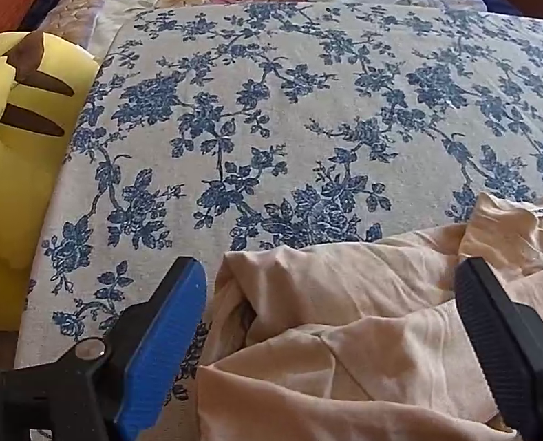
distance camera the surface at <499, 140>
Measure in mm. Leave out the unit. 271
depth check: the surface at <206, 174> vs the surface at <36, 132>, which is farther surface at <36, 132>
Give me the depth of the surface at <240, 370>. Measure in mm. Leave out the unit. 147
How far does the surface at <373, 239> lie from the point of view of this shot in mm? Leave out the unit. 218
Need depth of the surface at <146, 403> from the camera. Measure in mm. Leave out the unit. 79
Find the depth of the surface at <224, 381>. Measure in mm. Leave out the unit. 132
